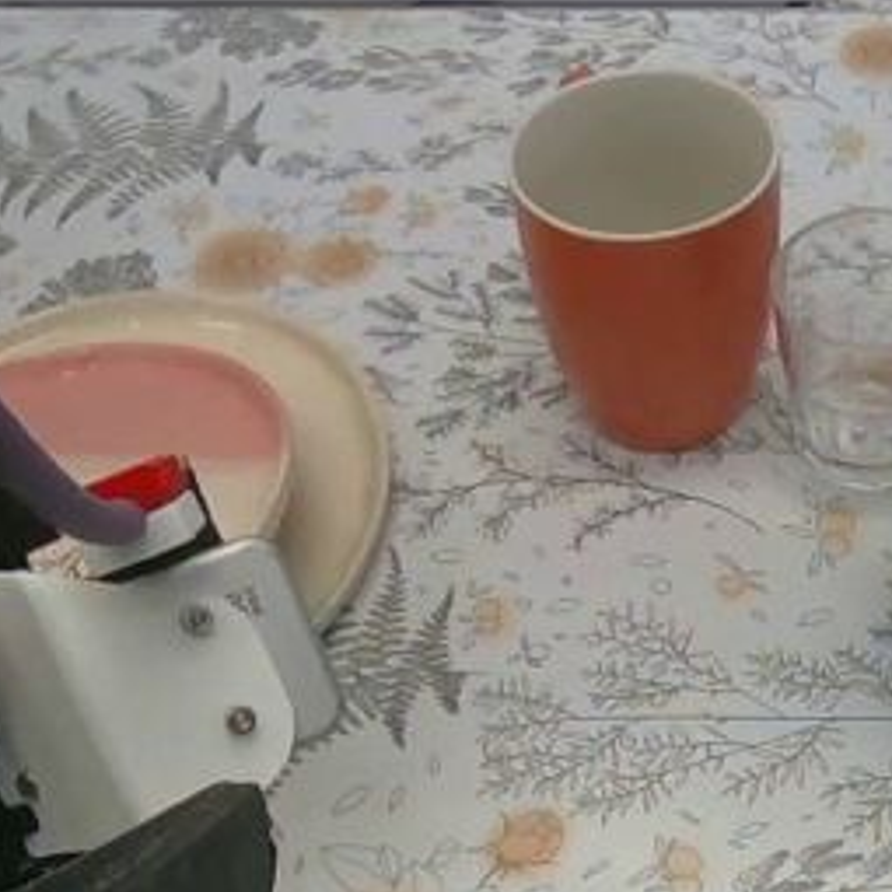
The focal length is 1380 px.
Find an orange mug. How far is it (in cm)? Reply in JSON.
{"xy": [648, 169], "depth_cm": 44.0}
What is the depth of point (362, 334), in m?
0.520
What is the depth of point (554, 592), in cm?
44.3
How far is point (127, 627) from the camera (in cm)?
24.2
